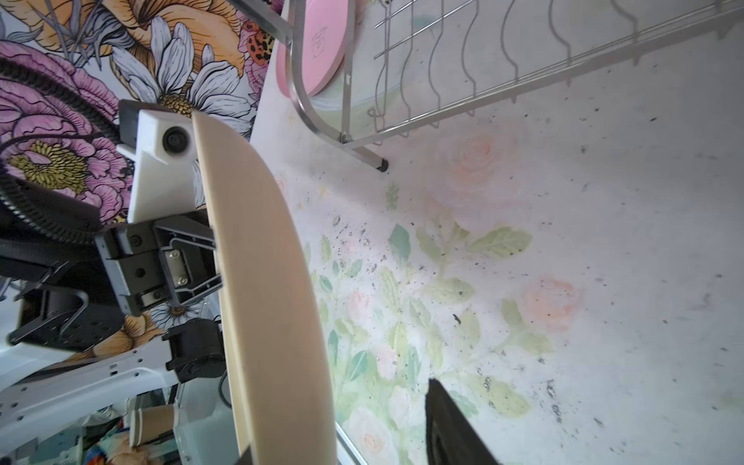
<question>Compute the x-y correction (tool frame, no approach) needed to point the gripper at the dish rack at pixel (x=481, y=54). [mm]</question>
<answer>130 millimeters right / 134 millimeters up</answer>
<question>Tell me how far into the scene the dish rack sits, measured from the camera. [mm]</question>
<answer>about 279 millimeters</answer>
